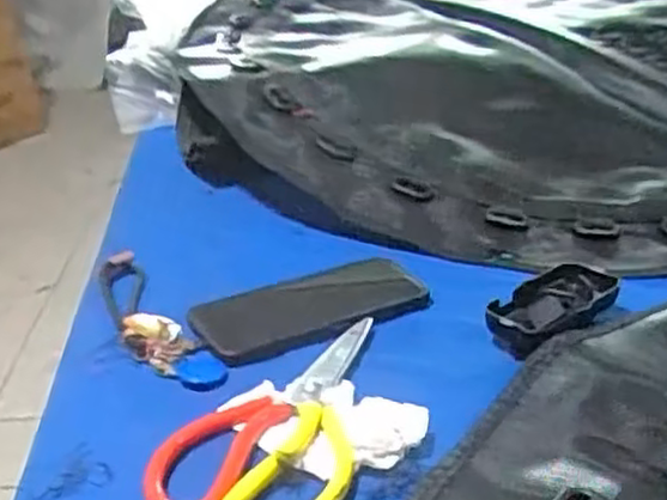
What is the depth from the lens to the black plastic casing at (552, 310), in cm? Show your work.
Edge pixels: (495, 341), (617, 277)
Physical span across the line of sight ≈ 9.7 cm
Span in pixels = sqrt((617 - 495)^2 + (341 - 277)^2) = 138 px
Focal length ≈ 850 px
Distance = focal length * physical span / span in pixels = 850 * 9.7 / 138 = 59.7 cm
